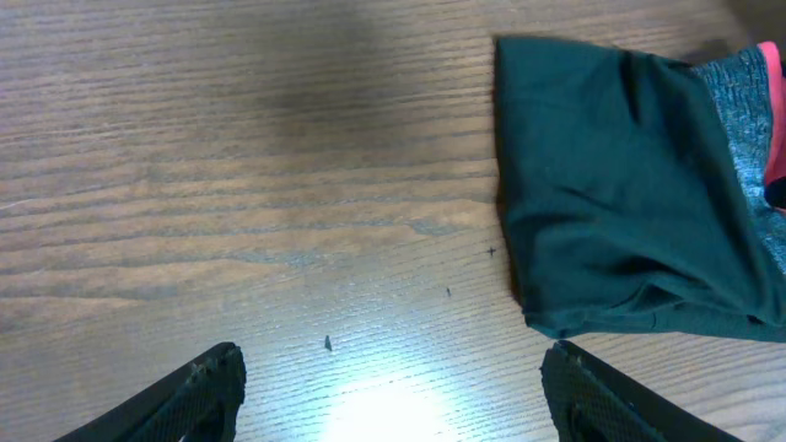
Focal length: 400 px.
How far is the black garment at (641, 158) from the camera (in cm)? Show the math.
True span ~ 19.3 cm
Edges: (641, 54), (641, 332)
Span in pixels = 332 - 54 = 278 px
Depth = focal length * true span / span in pixels = 400 * 19.3 / 278 = 27.8 cm
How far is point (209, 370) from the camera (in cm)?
7.8
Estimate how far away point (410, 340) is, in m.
0.25
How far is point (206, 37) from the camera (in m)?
0.24
